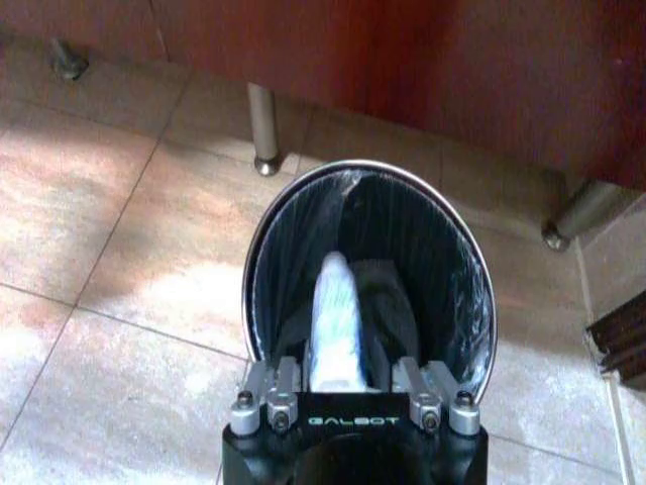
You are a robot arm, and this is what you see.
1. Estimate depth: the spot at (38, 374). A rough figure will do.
0.51 metres
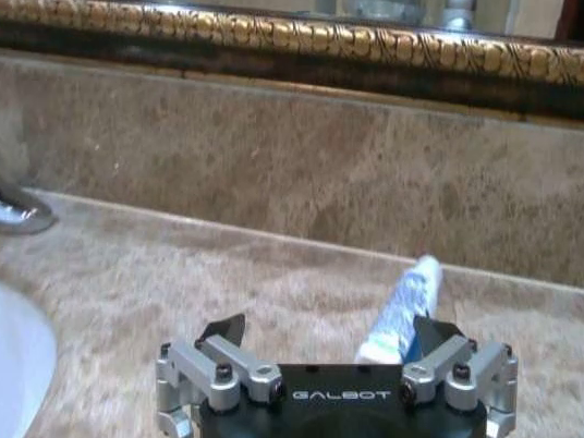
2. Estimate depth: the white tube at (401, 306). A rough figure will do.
0.26 metres
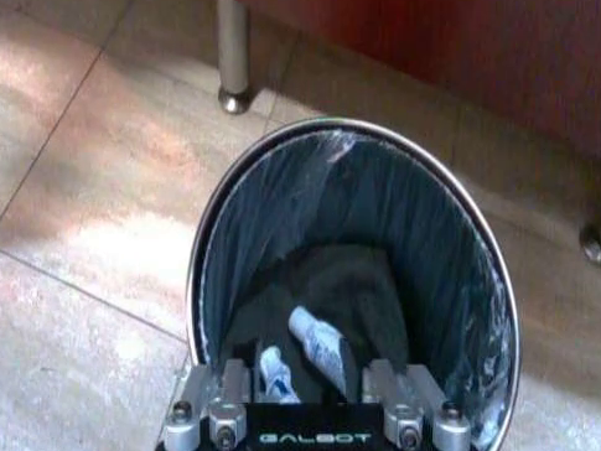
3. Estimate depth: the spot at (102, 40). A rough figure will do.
0.68 metres
